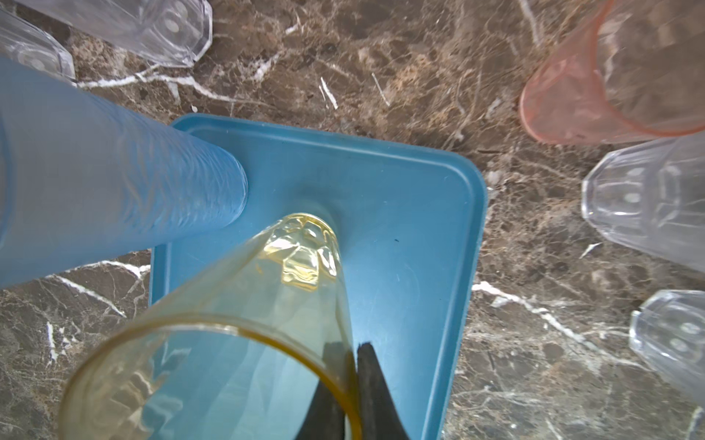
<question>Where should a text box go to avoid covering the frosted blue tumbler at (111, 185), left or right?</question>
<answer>Right</answer>
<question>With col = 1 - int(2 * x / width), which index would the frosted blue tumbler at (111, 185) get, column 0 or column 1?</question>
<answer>Column 1</answer>
